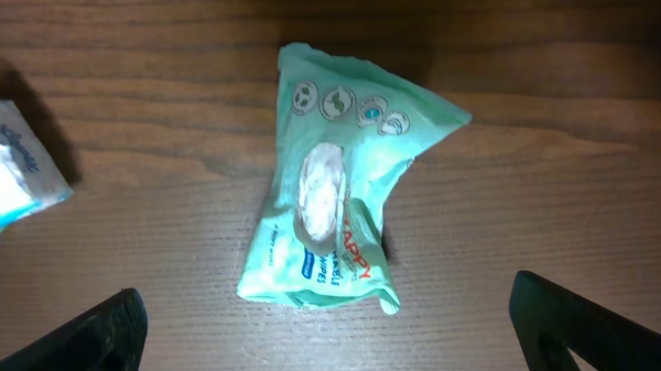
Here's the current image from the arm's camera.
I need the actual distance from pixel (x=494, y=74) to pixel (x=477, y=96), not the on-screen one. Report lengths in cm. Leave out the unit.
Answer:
1.2
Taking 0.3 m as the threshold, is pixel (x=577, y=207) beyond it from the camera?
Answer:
nope
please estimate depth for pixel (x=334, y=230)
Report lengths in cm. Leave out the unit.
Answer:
14.8
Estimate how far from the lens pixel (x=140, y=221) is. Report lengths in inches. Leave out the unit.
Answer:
7.2
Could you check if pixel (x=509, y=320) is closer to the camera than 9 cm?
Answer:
nope
